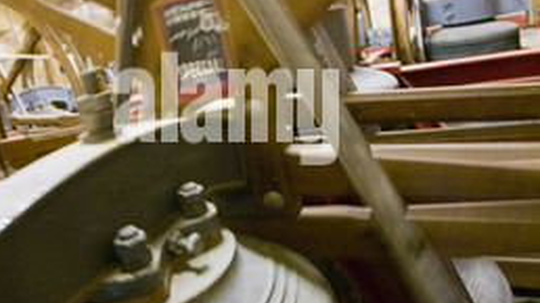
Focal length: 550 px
Edge to edge, how wide is the rusty metal fitting located at 95,103? Use centimetres. Leave out the unit.
=> 6.7
Give the depth of the rusty metal fitting located at 95,103 relative to the camera. Use centimetres. Leave out the unit.
=> 110.5
how long the rusty metal fitting located at 95,103 is? Use centimetres. Leave out the unit.
=> 13.1
